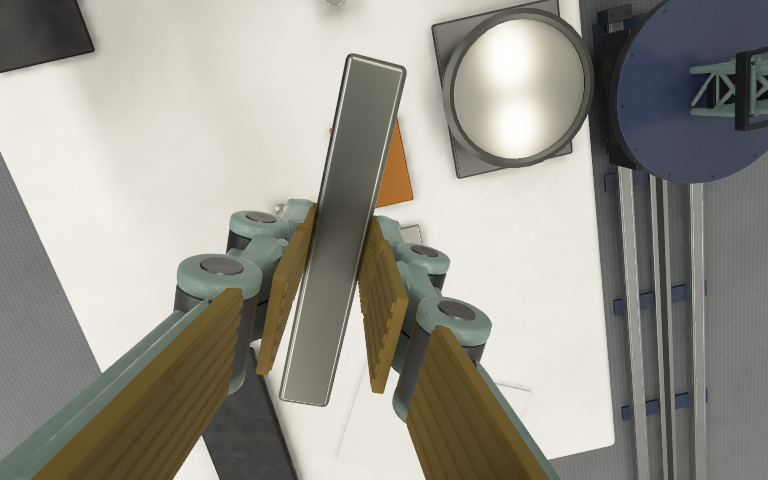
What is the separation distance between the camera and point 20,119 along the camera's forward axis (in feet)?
2.145

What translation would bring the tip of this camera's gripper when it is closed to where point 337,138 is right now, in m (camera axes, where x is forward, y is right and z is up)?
(0.001, 0.000, 0.051)

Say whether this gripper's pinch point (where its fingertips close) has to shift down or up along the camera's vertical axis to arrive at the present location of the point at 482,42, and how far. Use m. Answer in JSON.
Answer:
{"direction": "up", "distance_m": 0.260}

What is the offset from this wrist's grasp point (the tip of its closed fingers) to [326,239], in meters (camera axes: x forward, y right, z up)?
(0.014, -0.006, 0.008)

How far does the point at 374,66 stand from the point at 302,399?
16.2 cm

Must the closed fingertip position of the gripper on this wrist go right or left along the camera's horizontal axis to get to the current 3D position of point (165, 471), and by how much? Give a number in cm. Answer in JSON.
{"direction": "left", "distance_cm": 2.1}

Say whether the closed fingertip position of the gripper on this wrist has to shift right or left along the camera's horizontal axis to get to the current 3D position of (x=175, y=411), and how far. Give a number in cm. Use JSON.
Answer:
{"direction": "left", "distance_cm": 1.9}

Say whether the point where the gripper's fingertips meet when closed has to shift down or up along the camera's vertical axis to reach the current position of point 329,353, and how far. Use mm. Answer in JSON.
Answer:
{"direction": "down", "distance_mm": 48}

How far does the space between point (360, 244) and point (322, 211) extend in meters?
0.023

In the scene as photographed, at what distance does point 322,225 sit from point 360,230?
0.056 feet

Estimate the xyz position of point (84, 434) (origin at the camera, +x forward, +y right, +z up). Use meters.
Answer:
(0.063, -0.040, -0.026)

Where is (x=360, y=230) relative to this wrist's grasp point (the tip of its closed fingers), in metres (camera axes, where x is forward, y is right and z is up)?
(0.014, 0.009, 0.012)

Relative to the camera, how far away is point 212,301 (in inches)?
4.14

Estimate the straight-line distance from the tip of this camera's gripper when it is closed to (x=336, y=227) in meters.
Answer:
0.018

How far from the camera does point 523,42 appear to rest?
60.4 cm

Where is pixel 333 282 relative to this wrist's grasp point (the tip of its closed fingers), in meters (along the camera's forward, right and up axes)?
(0.020, -0.004, -0.012)

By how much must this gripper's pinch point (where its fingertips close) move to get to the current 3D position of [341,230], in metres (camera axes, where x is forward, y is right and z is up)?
(0.013, 0.001, 0.012)

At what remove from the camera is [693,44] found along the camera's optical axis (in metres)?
1.147

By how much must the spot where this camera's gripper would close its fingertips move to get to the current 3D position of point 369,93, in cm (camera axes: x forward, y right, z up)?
(-0.4, 1.4, 6.8)

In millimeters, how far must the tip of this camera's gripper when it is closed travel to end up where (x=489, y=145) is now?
489
